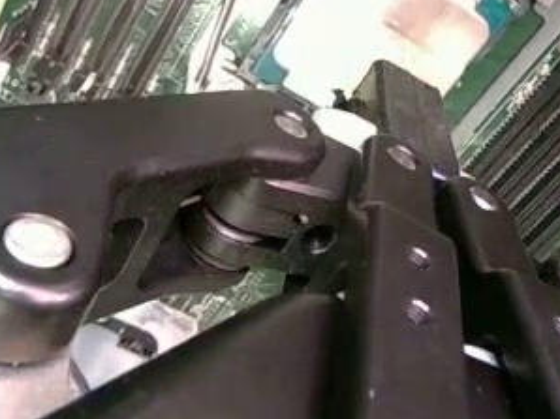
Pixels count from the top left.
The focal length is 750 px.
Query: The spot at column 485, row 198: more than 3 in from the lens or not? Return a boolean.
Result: true
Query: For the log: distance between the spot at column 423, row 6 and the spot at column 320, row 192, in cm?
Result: 8.5 cm
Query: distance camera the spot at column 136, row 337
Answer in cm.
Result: 26.0 cm
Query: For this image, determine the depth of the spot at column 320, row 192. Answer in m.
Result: 0.110 m
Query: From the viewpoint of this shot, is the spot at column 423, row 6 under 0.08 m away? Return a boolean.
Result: false
